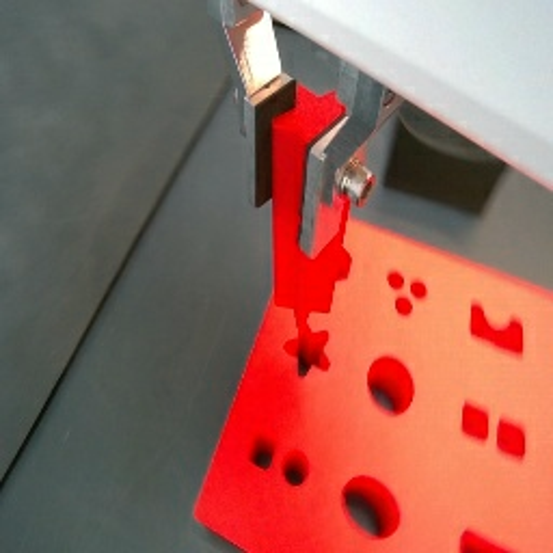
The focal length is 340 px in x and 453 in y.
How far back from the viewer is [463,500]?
0.224 m

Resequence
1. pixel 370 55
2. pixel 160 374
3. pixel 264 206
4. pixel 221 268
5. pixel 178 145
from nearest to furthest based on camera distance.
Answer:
pixel 370 55, pixel 160 374, pixel 221 268, pixel 264 206, pixel 178 145

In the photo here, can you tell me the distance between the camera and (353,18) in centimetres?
7.3

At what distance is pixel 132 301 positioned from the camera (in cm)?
35.3

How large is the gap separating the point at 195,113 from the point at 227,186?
10.7 centimetres

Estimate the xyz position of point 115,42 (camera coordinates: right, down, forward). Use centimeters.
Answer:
(-17.7, -20.4, 38.4)

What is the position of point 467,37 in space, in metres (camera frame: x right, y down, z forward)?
(0.037, -0.034, 0.063)

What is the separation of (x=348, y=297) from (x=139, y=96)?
303mm

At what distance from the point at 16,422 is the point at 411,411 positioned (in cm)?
32.2

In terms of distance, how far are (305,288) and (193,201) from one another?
265mm

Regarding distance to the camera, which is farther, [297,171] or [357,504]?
[357,504]

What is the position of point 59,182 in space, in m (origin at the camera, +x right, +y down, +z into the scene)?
(-0.205, -0.070, 0.327)

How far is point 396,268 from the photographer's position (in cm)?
30.5

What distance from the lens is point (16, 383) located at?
285 millimetres

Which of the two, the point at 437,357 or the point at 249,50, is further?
the point at 437,357

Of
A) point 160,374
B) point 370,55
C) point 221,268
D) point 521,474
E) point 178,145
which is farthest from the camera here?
point 178,145

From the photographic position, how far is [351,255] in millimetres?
312

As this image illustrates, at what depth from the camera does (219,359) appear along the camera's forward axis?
32.4 centimetres

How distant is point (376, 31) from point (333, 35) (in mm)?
11

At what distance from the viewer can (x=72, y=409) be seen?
1.000 ft

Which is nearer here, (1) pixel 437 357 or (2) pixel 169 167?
(1) pixel 437 357

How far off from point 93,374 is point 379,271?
10.84 inches

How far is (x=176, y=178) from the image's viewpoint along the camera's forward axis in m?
0.431
